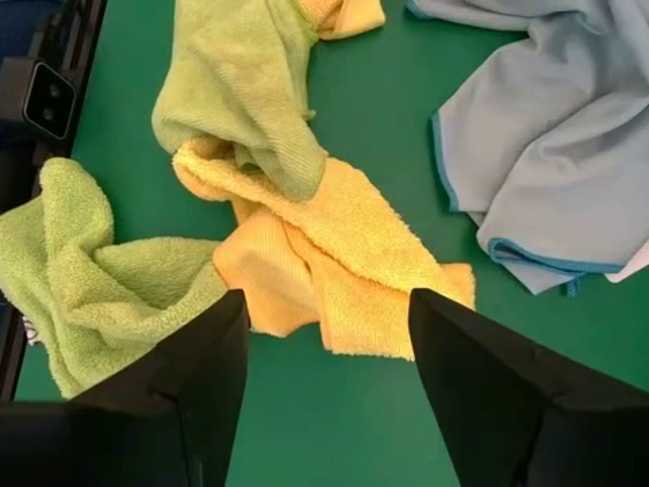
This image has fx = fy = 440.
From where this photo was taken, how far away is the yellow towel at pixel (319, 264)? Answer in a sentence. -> From where the picture was taken, the yellow towel at pixel (319, 264) is about 273 mm away.
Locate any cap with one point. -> I can't tell, because I don't see any cap.
